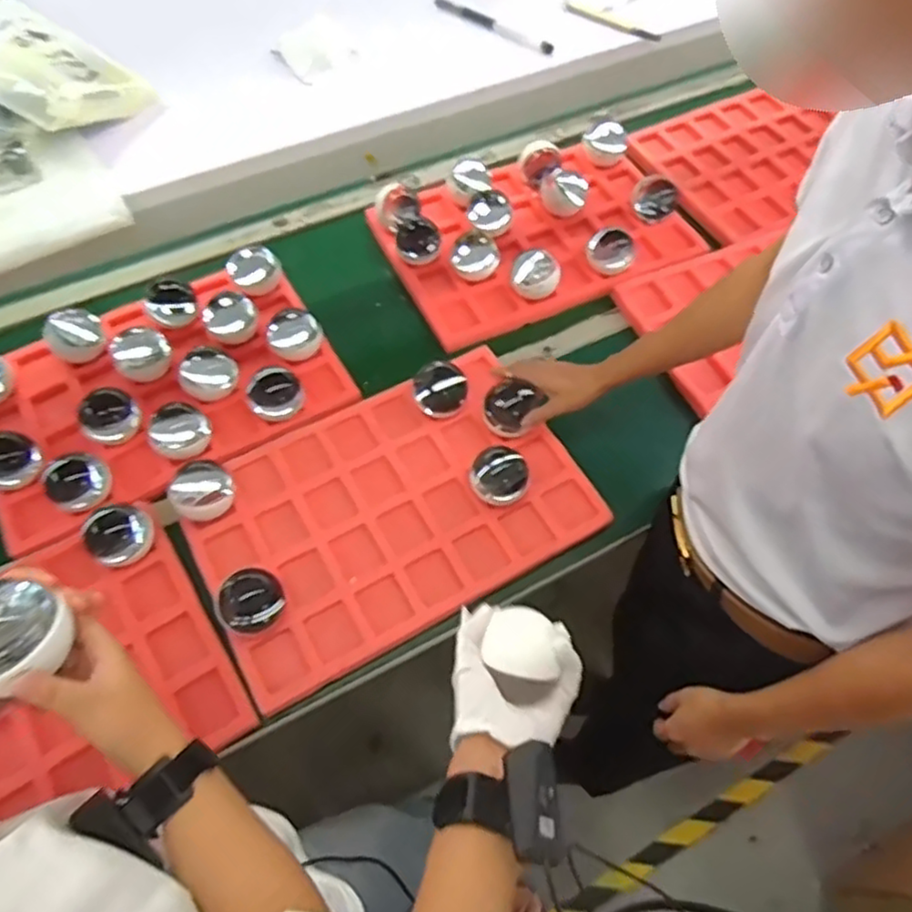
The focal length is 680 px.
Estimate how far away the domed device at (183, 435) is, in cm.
91.9
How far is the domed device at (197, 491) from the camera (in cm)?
84.3
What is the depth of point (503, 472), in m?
0.841
